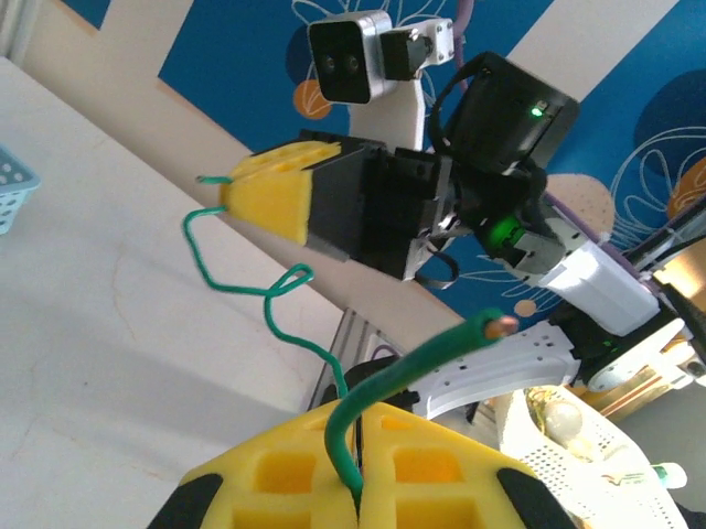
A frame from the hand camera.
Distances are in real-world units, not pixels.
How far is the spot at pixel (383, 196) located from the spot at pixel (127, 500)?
0.343 meters
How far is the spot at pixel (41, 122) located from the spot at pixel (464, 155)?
0.664 meters
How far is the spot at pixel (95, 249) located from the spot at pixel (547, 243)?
0.512 meters
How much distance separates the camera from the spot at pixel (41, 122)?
0.640 meters
